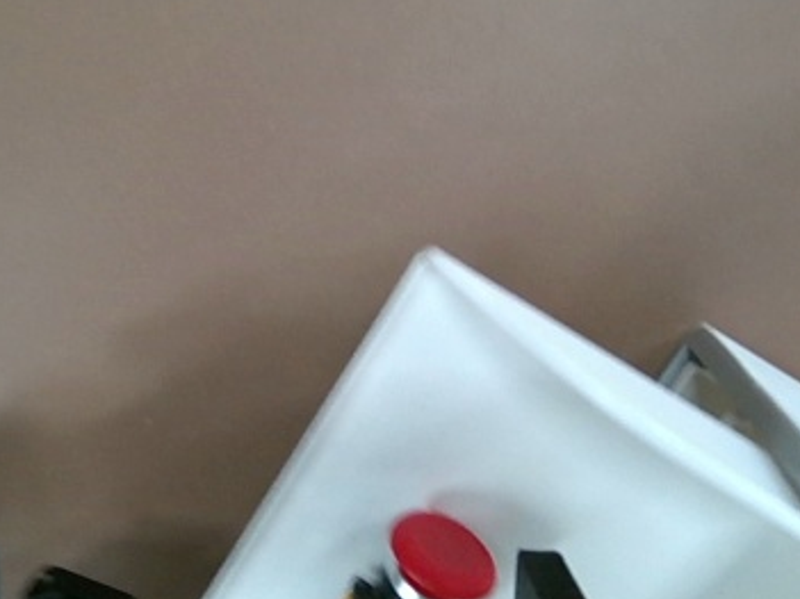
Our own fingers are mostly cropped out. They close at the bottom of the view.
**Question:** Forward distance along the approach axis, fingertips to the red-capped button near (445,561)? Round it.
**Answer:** 13 cm.

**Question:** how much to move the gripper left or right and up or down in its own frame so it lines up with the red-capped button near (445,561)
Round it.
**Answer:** 5 cm right; 6 cm down.

